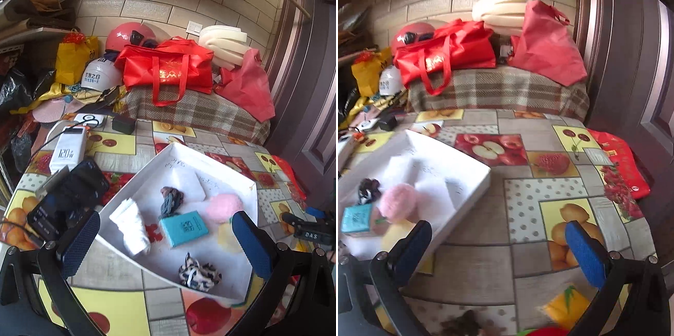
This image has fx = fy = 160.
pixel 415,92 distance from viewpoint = 20.7 in
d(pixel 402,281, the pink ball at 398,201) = 5.2 in
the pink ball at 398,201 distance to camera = 6.2 in
